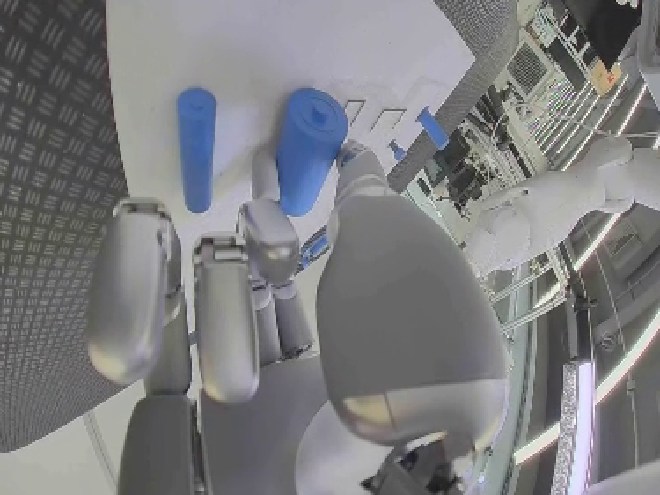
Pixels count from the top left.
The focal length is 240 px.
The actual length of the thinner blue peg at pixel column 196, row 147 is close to 5 centimetres.
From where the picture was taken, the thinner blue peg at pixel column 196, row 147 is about 8 centimetres away.
